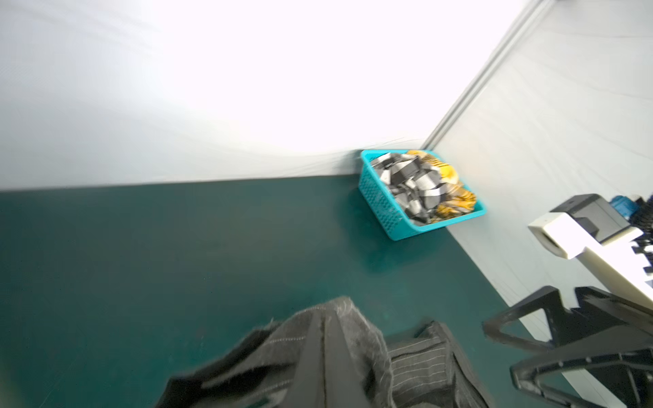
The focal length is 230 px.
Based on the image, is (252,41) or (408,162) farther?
(408,162)

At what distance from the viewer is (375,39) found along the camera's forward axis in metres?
0.463

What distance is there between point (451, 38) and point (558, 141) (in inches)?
13.11

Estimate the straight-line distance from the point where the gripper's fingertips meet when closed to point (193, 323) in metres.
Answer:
0.345

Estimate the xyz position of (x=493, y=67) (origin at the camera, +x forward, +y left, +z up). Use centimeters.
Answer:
(61.8, -45.9, 33.1)

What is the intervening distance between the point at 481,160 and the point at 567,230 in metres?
0.542

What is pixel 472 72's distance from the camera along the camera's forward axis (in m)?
0.646

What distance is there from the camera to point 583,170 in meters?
0.497

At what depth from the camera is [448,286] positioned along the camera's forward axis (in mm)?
576

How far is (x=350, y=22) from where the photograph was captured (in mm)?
419

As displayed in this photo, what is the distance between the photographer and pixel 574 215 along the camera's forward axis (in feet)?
0.622

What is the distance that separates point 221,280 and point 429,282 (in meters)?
0.469

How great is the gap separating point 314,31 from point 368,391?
46.7 centimetres

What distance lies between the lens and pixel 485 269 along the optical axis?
2.164 feet

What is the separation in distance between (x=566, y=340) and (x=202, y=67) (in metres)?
0.554

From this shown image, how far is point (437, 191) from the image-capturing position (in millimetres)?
610

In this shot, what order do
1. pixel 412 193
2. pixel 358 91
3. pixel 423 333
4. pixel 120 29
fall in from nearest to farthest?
pixel 120 29 → pixel 423 333 → pixel 358 91 → pixel 412 193

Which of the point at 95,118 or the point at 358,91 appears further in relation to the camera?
the point at 358,91

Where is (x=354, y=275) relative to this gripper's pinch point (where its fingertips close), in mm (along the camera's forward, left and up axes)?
(406, -68, -107)

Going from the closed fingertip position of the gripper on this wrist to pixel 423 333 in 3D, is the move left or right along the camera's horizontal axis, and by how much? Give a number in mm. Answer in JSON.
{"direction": "right", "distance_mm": 204}

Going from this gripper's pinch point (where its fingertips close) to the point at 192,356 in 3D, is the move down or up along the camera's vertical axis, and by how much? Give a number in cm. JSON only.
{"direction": "down", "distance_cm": 15.8}

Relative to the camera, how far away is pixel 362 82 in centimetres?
52.0

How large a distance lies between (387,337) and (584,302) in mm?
303

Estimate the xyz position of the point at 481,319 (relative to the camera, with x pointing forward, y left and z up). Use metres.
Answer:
(0.546, -0.376, -0.270)

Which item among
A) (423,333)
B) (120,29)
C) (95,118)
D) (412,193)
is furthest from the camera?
(412,193)

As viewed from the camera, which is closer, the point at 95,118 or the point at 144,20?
the point at 144,20

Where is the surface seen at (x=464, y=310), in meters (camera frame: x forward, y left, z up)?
(0.545, -0.335, -0.251)
